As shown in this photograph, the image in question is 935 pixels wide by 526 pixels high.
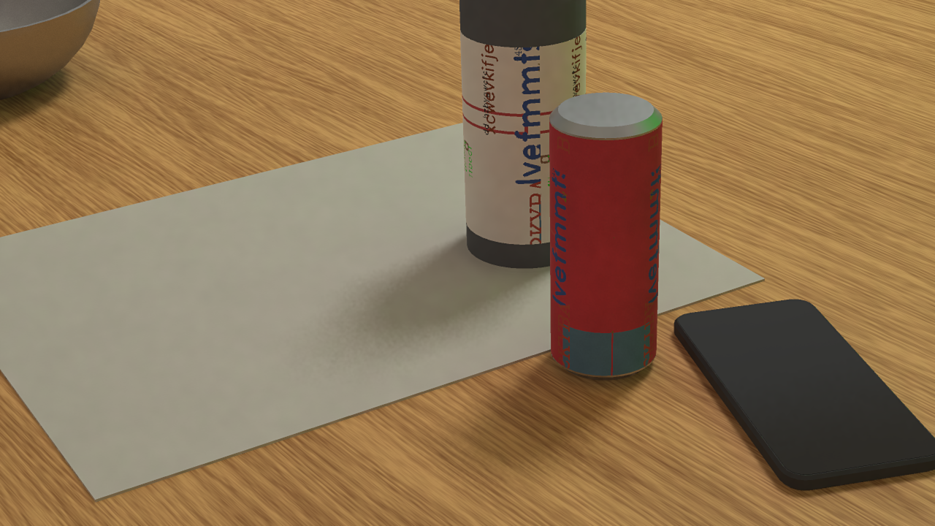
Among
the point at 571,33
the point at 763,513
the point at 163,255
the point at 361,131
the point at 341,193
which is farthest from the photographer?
the point at 361,131

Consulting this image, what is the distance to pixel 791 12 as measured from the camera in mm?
1338

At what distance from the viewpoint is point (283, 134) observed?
1127mm

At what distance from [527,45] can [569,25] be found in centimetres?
2.6

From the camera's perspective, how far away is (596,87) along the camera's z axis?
46.98 inches

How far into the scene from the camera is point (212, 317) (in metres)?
0.887

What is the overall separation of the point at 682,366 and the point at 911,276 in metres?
0.165

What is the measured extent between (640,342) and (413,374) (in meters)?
0.114

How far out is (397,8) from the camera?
4.513 ft

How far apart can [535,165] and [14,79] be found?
17.71 inches

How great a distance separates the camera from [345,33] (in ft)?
4.327

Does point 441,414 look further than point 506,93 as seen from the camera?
No

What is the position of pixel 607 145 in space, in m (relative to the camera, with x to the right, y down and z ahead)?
(0.064, -0.054, 0.756)

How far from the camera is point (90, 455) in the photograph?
0.767 metres

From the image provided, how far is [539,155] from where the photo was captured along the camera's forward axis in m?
0.900

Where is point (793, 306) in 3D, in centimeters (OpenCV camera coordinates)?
(17.1, 2.3, 86.6)

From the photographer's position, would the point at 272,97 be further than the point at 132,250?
Yes
